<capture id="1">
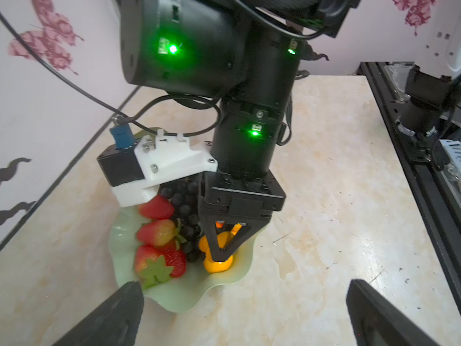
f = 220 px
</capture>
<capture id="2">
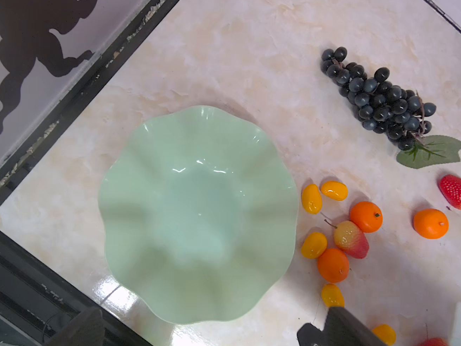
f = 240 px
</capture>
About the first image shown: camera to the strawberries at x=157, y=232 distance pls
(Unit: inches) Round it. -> 12 inches.
